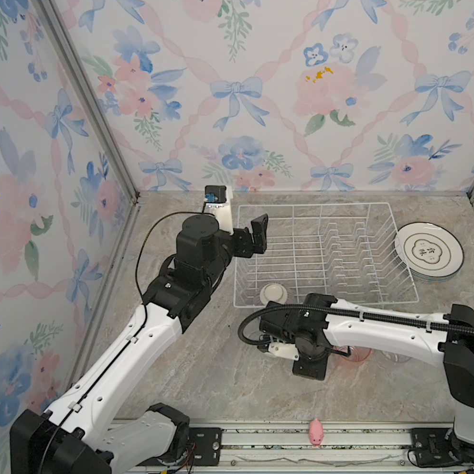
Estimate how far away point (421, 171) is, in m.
1.200
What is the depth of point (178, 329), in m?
0.522
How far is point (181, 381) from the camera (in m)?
0.841
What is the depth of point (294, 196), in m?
1.223
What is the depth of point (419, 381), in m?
0.847
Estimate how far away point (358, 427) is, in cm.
79.1
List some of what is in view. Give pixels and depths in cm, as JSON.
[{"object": "front white plate", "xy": [428, 249], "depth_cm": 104.8}, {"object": "pink pig toy on rail", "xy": [316, 430], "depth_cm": 76.7}, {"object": "white wire dish rack", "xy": [347, 253], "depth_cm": 108.1}]
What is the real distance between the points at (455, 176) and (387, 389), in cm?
75.8
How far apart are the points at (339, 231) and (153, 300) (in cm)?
71.0
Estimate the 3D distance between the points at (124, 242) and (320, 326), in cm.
81.1
